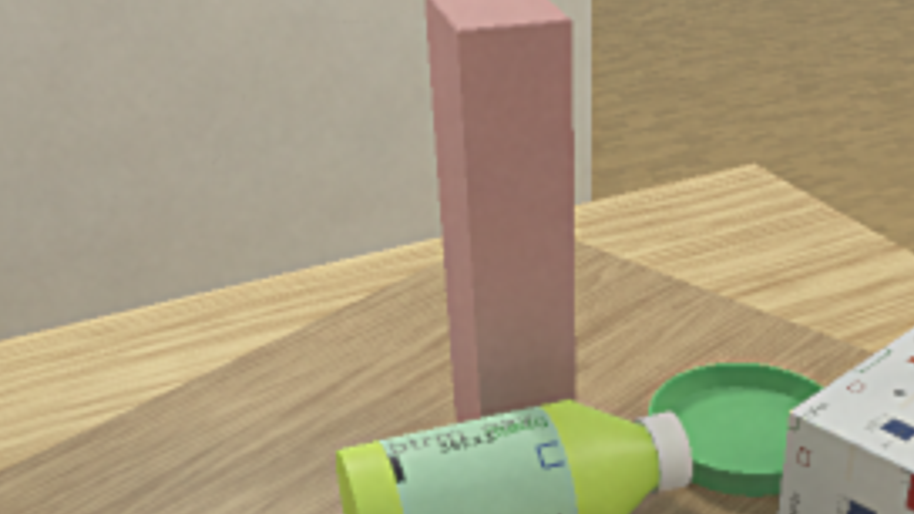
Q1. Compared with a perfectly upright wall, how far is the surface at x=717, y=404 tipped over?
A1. 88°

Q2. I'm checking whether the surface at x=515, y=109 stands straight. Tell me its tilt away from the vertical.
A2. 0°

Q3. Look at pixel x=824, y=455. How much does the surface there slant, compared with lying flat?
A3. 90°

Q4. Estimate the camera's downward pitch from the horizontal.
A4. 27°

